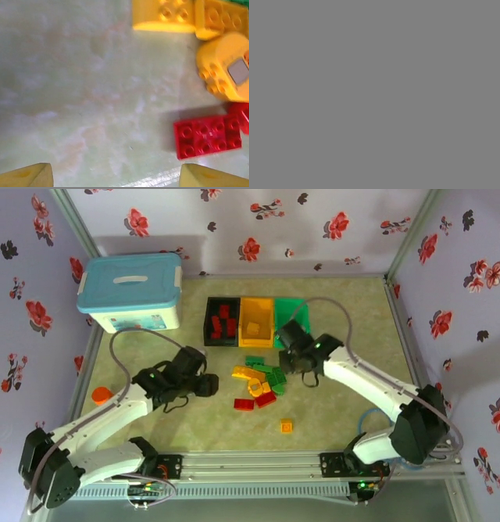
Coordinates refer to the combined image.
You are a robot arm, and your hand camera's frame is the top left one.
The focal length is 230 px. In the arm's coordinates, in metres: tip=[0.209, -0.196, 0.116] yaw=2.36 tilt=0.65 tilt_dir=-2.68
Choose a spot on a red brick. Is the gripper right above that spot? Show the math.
Red brick: at (207, 135)
Going straight down, the gripper lands at: (88, 135)
Gap right in the image ≈ 0.103 m
Gap up in the image ≈ 0.002 m
Image right, in the arm's axes = (cos(yaw), sin(yaw)) = (cos(2.36), sin(2.36)) = (-0.710, 0.704)
Image up, in the arm's axes = (-sin(yaw), cos(yaw)) = (-0.704, -0.710)
Move = gap right × image right + gap up × image up = 0.103 × (-0.710, 0.704) + 0.002 × (-0.704, -0.710) = (-0.075, 0.071) m
Goal = tip + move = (0.209, -0.196) + (-0.075, 0.071) = (0.134, -0.125) m
Length of the move = √((-0.075)² + 0.071²) = 0.103 m
Lined up (within 0.02 m)? 0.103 ≥ 0.02, so no
